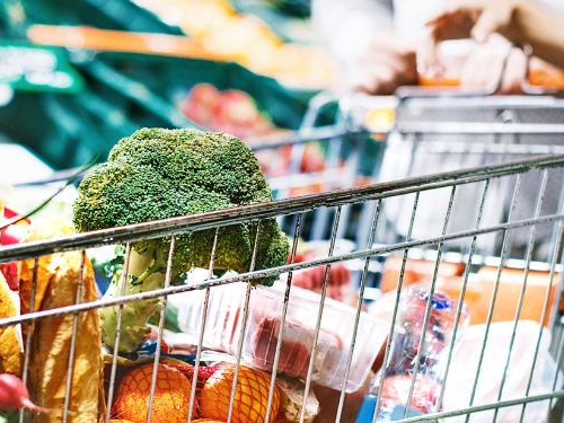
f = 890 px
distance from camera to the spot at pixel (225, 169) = 733 mm
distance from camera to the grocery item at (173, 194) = 704 mm
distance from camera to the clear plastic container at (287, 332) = 806 mm
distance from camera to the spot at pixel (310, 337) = 809 mm
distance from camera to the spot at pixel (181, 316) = 894 mm
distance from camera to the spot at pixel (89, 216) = 699 mm
